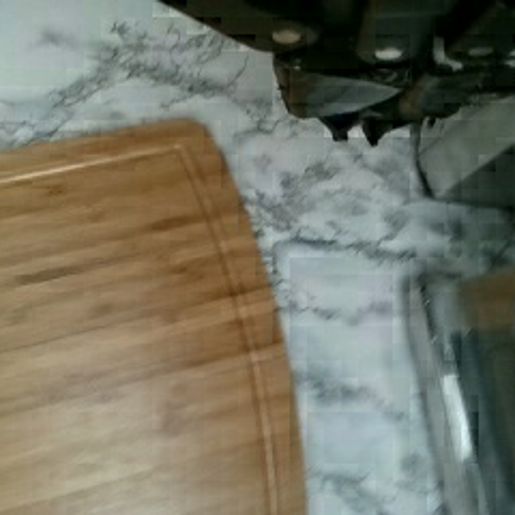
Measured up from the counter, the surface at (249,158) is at 0.0 centimeters.
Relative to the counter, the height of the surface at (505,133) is 12.0 centimeters.
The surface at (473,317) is 8.9 centimeters above the counter.
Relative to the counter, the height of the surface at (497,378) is 6.7 centimeters.
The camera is 43.3 centimeters above the counter.
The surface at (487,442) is 4.9 centimeters above the counter.
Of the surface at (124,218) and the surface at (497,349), the surface at (124,218) is lower.
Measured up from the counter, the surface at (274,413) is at 1.8 centimeters.
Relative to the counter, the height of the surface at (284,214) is 0.0 centimeters.
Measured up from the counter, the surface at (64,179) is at 1.9 centimeters.
